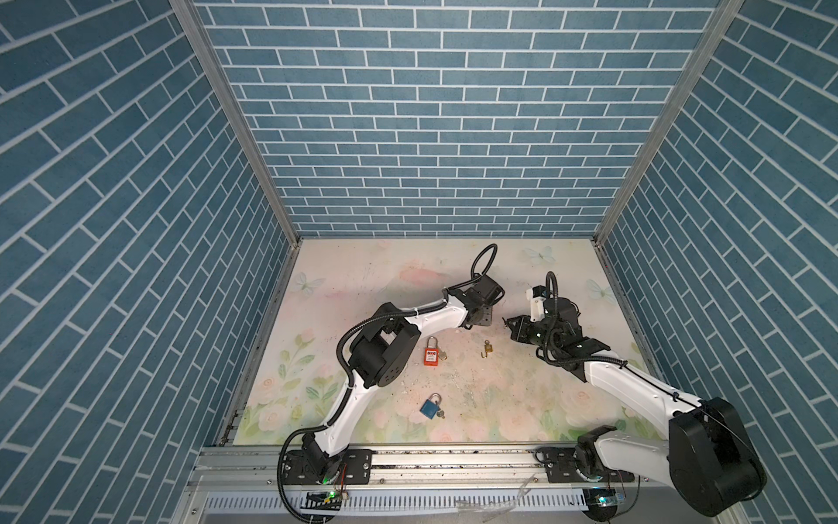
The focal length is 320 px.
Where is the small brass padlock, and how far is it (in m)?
(488, 347), 0.942 m
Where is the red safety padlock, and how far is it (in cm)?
(431, 354), 91.7 cm
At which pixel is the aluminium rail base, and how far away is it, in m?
(225, 485), 0.732 m
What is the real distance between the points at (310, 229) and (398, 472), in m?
0.886
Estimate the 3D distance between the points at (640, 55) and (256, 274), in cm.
122.9
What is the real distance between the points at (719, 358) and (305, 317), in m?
1.127
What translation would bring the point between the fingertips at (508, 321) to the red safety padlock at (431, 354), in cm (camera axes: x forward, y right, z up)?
3.5, -21.0, -10.1
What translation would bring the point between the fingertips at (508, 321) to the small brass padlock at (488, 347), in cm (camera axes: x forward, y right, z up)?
6.0, -4.4, -8.8
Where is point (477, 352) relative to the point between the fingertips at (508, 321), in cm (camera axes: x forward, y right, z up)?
5.9, -7.6, -10.1
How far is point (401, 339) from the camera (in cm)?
55.8
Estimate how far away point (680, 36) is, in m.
0.772
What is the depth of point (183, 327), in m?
0.713
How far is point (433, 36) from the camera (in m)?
0.762
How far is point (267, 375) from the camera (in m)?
0.900
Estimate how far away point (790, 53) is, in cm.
60.5
